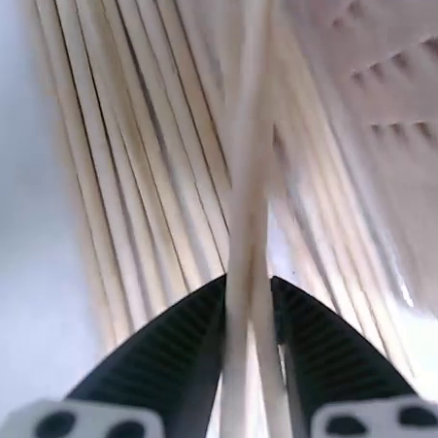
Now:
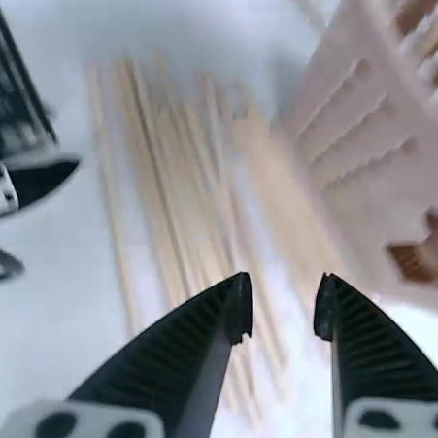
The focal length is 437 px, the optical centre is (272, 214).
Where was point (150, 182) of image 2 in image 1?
[69, 81]
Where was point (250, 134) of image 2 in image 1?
[252, 8]
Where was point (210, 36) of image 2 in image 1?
out of view
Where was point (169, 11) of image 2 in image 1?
out of view
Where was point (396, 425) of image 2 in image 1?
on the gripper
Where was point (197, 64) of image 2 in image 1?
out of view
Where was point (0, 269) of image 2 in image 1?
out of view
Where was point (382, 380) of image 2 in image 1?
on the gripper
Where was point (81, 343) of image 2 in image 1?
out of view
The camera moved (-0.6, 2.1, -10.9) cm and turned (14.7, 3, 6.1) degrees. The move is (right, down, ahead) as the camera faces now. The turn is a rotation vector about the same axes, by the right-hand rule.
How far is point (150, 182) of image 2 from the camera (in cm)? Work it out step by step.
Same point in image 1: (69, 81)
Lens distortion: small
Corrected for the turn = (69, 81) rotated by (-14.7, -3, -6.1) degrees = (42, 218)
Disparity in x = 42 - 150 = -108 px
Pixels from centre = 42 - 272 = -230 px
Depth = (focal length * move right - pixels from centre * move ahead) / disparity = (437 * (-0.6) - (-230) * (-10.9)) / (-108) = (-262.2 - 2507) / (-108) = -2769.2 / (-108) = 25.6 cm
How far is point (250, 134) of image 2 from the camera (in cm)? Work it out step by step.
Same point in image 1: (252, 8)
Lens distortion: small
Corrected for the turn = (252, 8) rotated by (-14.7, -3, -6.1) degrees = (217, 136)
Disparity in x = 217 - 250 = -33 px
Pixels from centre = 217 - 272 = -55 px
Depth = (focal length * move right - pixels from centre * move ahead) / disparity = (437 * (-0.6) - (-55) * (-10.9)) / (-33) = (-262.2 - 599.5) / (-33) = -861.7 / (-33) = 26.1 cm
